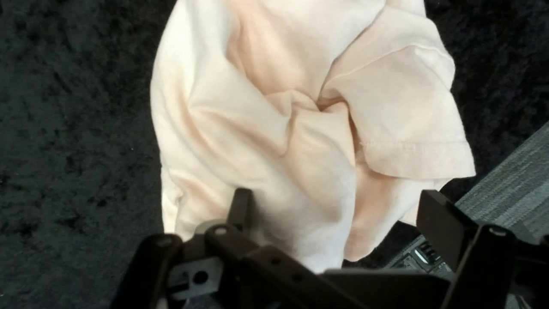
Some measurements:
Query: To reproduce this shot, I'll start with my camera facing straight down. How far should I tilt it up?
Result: Approx. 15°
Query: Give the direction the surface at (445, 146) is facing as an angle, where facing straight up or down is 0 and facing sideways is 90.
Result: Approx. 6°
